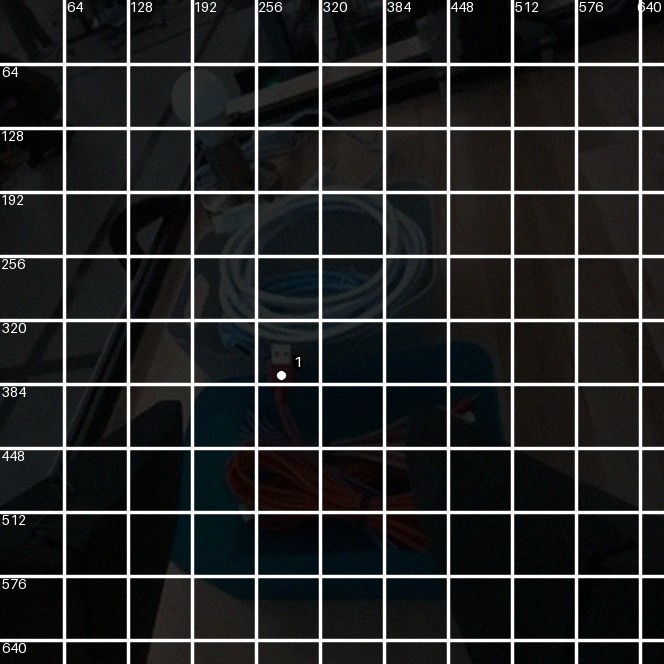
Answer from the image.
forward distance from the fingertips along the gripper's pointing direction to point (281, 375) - 24.9 centimeters
